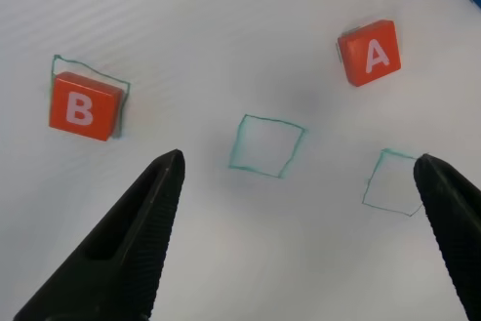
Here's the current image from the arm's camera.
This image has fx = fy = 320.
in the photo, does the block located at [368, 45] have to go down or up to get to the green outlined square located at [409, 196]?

down

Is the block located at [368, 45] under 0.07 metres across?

yes

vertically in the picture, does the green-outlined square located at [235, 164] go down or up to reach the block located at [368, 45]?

up

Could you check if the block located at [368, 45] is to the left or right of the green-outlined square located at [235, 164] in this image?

right

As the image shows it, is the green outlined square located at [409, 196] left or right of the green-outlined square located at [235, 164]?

right

